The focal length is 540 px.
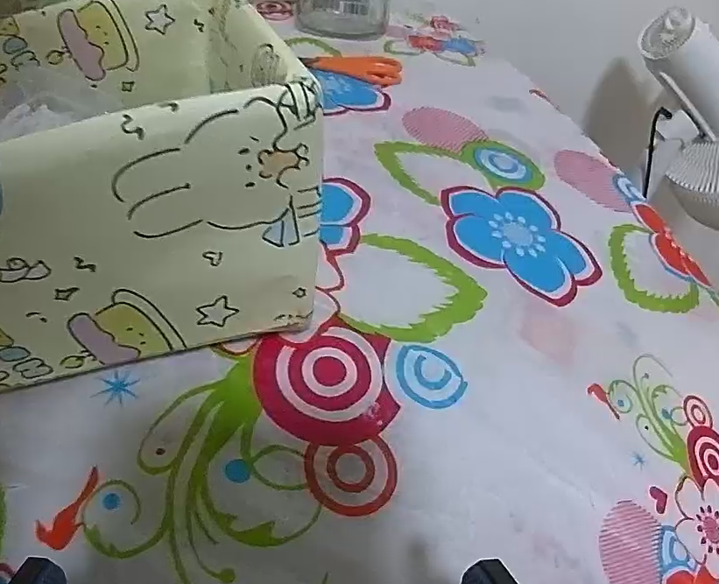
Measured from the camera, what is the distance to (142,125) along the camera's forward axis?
0.117 m

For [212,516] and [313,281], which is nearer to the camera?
[212,516]

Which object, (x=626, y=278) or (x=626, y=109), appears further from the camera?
(x=626, y=109)

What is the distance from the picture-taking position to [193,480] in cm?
15.5

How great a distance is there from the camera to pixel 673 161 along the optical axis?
1.980 feet

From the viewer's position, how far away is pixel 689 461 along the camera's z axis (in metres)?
0.185

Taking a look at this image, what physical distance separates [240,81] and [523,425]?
159 millimetres

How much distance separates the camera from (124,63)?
0.758 feet

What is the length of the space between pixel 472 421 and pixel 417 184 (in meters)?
0.138

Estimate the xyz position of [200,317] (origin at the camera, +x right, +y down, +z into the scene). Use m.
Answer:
(-0.051, 0.007, 0.170)

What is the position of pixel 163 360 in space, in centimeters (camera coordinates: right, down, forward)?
(-7.1, 2.4, 18.5)

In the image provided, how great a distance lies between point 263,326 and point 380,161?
140 millimetres

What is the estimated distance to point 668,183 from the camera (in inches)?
24.53

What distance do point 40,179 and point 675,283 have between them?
0.952 ft

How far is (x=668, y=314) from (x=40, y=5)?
0.476m

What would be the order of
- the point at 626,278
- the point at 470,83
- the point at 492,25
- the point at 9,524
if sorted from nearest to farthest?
the point at 9,524 < the point at 626,278 < the point at 470,83 < the point at 492,25

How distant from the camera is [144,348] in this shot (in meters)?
0.171

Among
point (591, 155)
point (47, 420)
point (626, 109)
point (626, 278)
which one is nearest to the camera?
point (47, 420)

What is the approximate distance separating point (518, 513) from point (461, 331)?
0.246 ft

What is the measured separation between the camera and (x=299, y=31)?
43.5 cm

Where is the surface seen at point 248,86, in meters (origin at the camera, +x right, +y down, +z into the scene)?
(-0.035, -0.072, 0.175)

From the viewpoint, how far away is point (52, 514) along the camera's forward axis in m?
0.139

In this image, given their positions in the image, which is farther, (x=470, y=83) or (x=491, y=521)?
(x=470, y=83)
